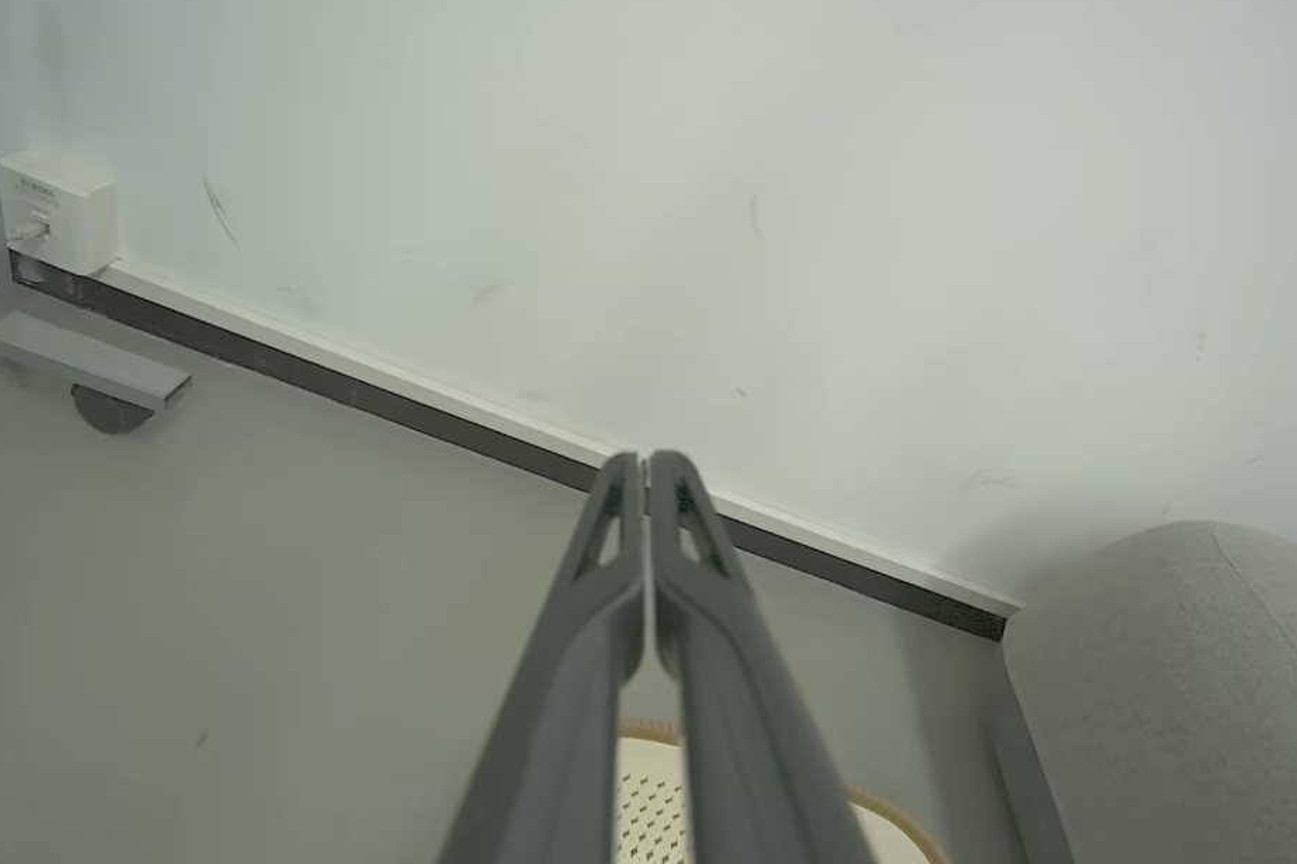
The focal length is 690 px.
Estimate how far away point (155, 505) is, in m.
0.596
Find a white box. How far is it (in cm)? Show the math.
Location: (57, 186)
Edges: (56, 151), (60, 267)
Span in the image = √((60 − 56)² + (267 − 151)²) = 116 px
Actual span ≈ 10.8 cm
Distance from the camera = focal length × actual span ÷ span in the image = 690 × 10.8 ÷ 116 = 64.2 cm
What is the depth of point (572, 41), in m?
0.545
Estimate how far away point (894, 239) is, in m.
0.604
